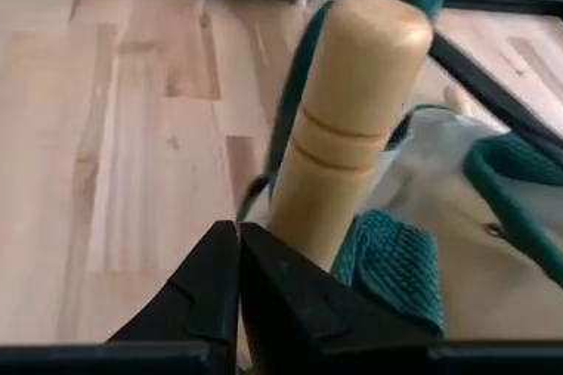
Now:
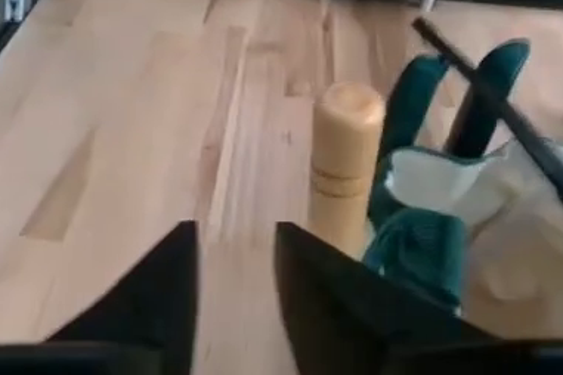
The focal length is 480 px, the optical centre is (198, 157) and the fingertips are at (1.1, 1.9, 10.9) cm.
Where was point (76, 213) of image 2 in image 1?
out of view
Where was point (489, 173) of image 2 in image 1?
[399, 156]
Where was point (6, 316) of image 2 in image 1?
out of view
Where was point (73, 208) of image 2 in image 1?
out of view
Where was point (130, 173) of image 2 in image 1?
out of view
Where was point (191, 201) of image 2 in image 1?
[65, 224]
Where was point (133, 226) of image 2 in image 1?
out of view
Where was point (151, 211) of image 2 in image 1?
[16, 239]
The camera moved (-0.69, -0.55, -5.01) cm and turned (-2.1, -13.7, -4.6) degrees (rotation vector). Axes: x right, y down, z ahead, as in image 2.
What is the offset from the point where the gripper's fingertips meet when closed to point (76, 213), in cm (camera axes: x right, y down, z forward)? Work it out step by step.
Same point in image 1: out of view, so can't triangulate
Depth ≈ 33.7 cm
Right of the camera = (x - centre x) * depth / focal length = (76 - 198) * 33.7 / 480 = -8.6 cm
Down from the camera = (y - centre y) * depth / focal length = (213 - 157) * 33.7 / 480 = 3.9 cm
Offset = (right, down, depth) - fingertips = (-8.6, 3.9, 33.7) - (1.1, 1.9, 10.9) = (-9.7, 2.0, 22.8) cm
Is that point where the fingertips would close? no
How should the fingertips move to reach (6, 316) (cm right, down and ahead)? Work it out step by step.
Same point in image 1: out of view, so can't triangulate
Depth ≈ 28.7 cm
Right of the camera ≈ -11.6 cm
Down from the camera ≈ 9.6 cm
Offset = (right, down, depth) - fingertips = (-11.6, 9.6, 28.7) - (1.1, 1.9, 10.9) = (-12.7, 7.7, 17.8) cm
Is that point where the fingertips would close? no
